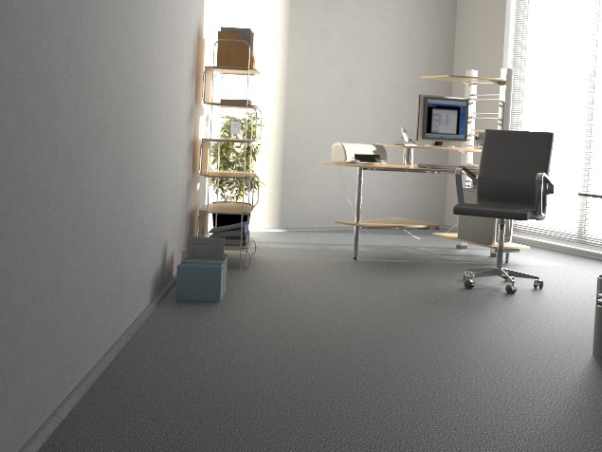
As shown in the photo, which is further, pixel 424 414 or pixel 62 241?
pixel 424 414

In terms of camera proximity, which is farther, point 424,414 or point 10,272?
point 424,414

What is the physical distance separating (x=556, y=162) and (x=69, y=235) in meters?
5.61

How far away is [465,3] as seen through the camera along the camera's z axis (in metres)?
8.56

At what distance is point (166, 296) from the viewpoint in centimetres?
485

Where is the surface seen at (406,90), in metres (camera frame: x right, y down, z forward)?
(1.08, -1.39, 8.52)

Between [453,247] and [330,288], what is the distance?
2.44m

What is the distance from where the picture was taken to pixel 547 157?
5.59 meters

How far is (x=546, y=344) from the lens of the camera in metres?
4.06

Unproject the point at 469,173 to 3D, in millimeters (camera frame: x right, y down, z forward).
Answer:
(1145, -356, 5632)

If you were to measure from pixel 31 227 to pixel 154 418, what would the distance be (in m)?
0.80

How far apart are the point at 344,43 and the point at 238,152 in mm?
1533

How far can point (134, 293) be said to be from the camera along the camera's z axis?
13.4ft

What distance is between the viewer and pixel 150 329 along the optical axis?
4.08 m

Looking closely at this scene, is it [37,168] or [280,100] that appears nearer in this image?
[37,168]

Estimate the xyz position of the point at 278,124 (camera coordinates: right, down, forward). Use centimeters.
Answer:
(-21, -95, 793)

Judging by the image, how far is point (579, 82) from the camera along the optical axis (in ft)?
24.2

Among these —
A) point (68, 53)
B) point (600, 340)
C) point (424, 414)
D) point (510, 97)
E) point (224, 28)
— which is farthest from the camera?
point (510, 97)

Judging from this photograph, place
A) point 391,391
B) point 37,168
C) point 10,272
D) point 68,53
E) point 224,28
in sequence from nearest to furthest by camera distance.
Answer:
point 10,272 < point 37,168 < point 68,53 < point 391,391 < point 224,28

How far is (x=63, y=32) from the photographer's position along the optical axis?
2682mm

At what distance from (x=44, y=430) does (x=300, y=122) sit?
18.5 ft

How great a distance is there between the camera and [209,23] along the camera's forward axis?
650 cm

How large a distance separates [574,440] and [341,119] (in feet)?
18.8
